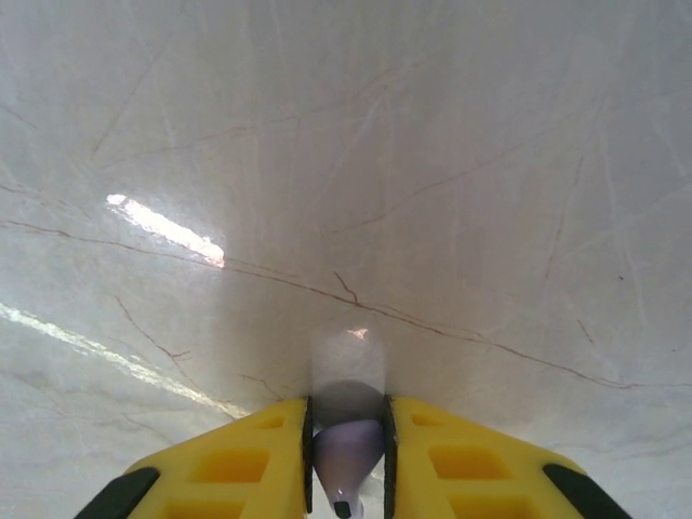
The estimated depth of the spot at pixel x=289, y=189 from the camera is 7.0 cm.
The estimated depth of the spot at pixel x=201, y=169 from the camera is 6.8 cm.
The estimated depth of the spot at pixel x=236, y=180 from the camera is 6.9 cm.
